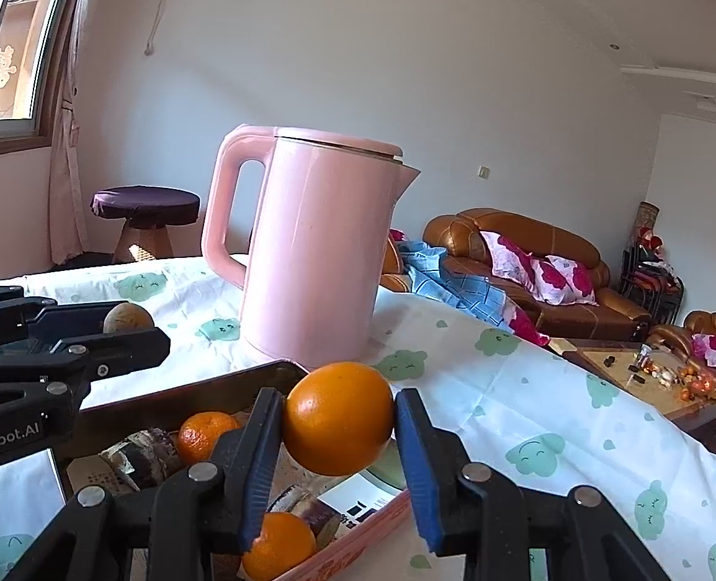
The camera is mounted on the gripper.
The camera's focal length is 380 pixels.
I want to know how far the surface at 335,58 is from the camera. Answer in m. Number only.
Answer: 2.13
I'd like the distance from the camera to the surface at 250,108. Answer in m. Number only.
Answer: 2.10
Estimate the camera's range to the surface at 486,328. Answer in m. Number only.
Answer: 0.42
